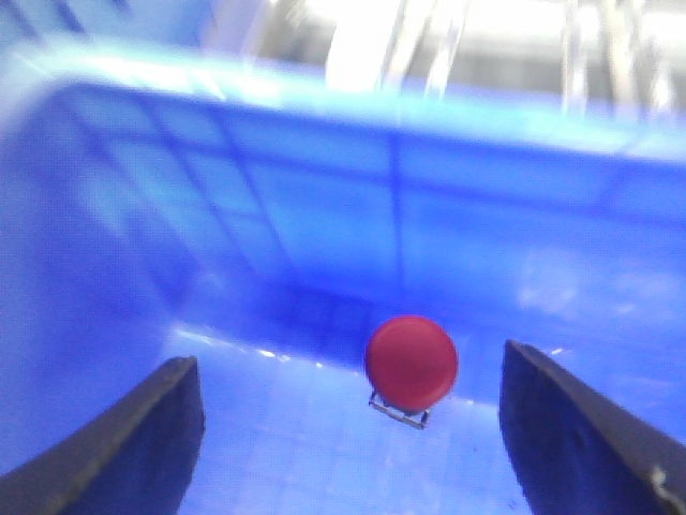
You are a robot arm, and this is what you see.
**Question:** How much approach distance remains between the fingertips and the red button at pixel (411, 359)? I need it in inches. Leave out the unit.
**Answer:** 4

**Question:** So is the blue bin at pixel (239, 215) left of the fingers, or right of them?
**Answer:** left

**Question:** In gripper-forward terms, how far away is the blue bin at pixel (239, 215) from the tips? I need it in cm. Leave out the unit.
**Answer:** 15

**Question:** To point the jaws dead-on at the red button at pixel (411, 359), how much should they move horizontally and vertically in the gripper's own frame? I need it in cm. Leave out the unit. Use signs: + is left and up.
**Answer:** -3, -5

